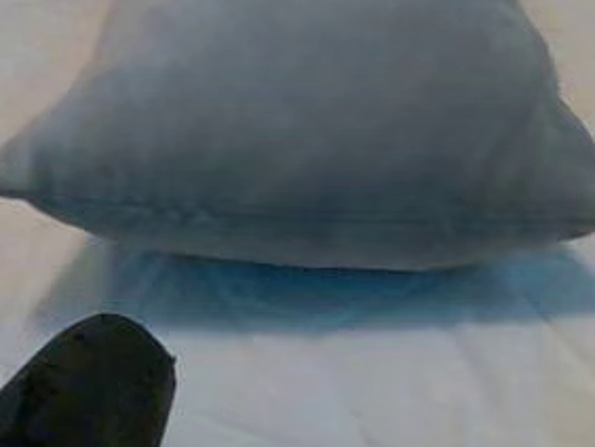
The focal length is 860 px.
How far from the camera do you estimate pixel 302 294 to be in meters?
0.42

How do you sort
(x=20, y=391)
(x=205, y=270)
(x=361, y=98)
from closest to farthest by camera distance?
(x=20, y=391) < (x=361, y=98) < (x=205, y=270)

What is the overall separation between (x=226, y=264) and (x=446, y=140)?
0.14 meters

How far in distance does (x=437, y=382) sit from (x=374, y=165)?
0.338 ft

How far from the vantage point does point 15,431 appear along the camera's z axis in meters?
0.08

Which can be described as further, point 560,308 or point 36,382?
point 560,308

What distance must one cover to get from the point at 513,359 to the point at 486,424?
38mm

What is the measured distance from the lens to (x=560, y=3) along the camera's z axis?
0.70 m

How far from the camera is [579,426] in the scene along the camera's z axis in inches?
14.07

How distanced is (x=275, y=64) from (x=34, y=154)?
0.350 ft

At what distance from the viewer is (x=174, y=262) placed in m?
0.45

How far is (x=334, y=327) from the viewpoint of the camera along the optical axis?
40.7cm

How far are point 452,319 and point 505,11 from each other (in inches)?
5.74

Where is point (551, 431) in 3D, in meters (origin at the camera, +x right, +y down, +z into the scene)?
(0.110, 0.091, 0.358)

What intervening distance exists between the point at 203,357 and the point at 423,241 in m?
0.12

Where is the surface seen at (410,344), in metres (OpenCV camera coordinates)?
(0.053, 0.057, 0.397)

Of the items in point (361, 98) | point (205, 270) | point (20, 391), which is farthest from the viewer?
point (205, 270)

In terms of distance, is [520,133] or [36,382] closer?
[36,382]

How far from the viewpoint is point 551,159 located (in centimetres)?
36.3

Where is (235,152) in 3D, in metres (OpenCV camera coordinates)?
(-0.025, -0.028, 0.361)

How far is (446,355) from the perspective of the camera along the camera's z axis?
0.39m

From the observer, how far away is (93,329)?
99 mm

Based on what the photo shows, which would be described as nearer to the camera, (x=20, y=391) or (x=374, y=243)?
(x=20, y=391)
